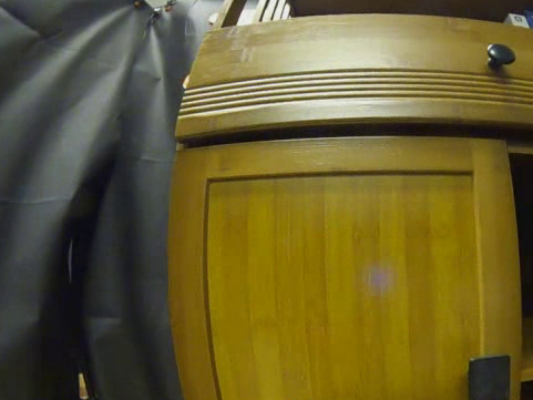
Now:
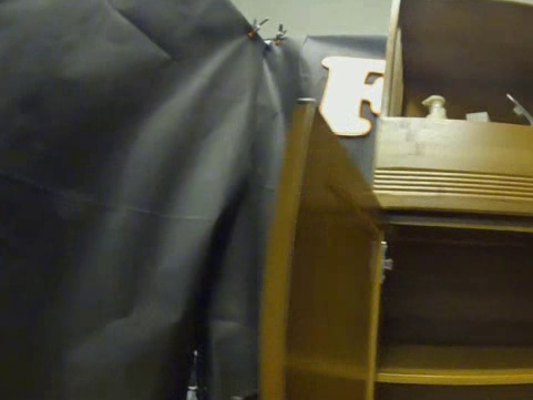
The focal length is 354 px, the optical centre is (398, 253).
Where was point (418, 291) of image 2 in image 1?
hidden
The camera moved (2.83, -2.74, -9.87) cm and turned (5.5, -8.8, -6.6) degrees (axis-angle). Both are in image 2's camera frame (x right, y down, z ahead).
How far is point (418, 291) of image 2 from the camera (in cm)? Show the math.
In image 1: hidden, so can't triangulate
Depth ≈ 68.7 cm
